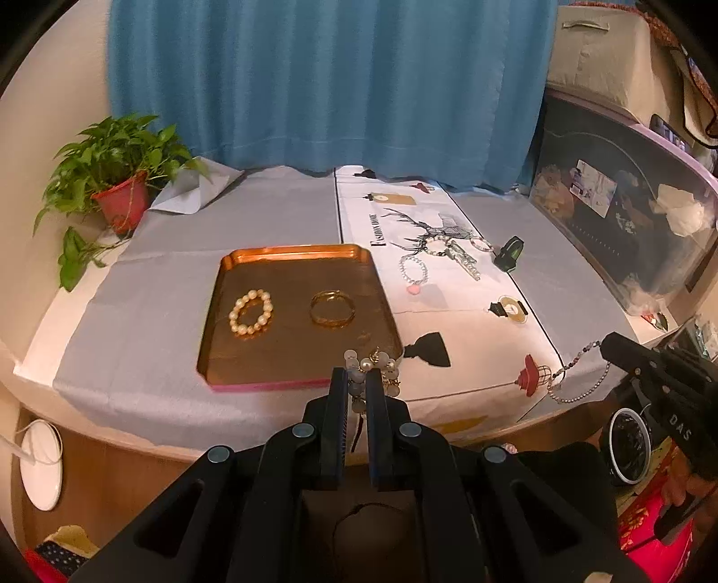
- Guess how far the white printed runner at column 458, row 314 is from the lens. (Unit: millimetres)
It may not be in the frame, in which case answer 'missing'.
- 394 mm.
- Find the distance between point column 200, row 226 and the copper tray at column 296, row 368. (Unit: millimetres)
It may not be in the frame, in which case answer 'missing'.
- Approximately 414 mm.
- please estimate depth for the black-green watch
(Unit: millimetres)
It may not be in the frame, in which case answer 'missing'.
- It's roughly 461 mm from the lens.
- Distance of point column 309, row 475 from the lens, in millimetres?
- Close to 67 mm.
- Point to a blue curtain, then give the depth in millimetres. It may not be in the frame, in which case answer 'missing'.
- column 332, row 81, 514 mm
